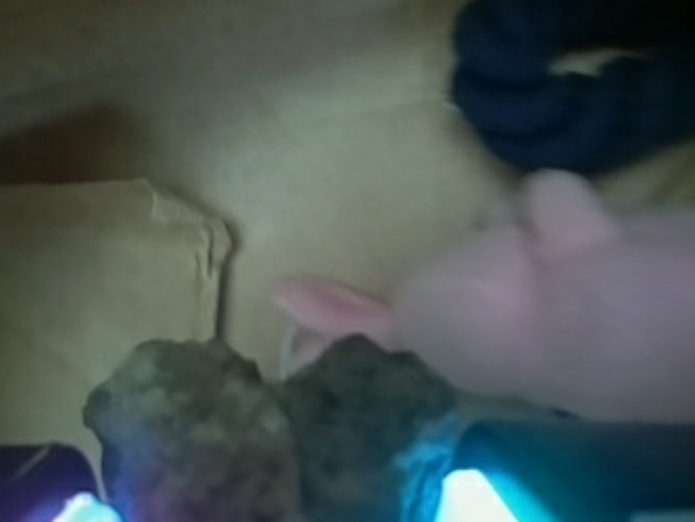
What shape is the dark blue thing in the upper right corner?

It looks like a thick, rounded ring with a hole in the middle.

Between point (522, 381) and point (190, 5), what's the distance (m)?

0.098

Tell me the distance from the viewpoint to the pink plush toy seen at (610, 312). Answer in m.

0.117

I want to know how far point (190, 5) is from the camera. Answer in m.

0.138

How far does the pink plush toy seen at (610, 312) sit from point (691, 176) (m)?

0.039

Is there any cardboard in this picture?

Yes, there is.

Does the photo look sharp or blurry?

Rather blurry.

